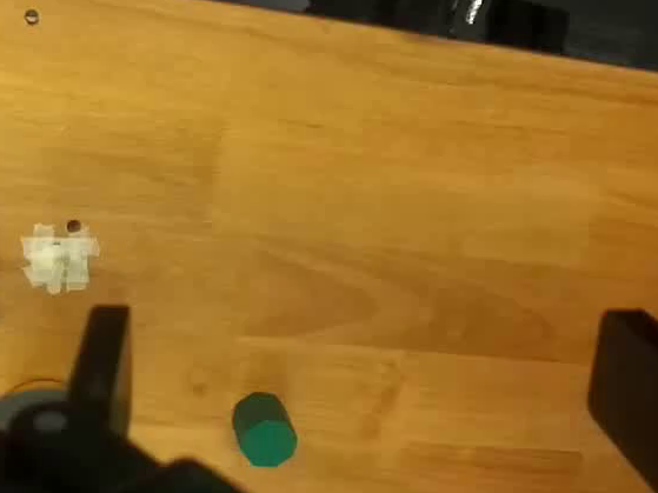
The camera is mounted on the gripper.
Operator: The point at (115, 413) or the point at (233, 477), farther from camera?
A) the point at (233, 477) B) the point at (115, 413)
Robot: A
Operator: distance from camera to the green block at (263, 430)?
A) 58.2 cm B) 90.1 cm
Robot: A
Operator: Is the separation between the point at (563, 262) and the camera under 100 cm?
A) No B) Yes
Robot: B
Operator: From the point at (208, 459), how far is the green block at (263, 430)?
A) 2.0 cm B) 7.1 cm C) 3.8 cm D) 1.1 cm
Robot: B
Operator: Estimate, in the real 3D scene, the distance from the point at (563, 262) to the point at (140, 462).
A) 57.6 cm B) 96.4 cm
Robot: A
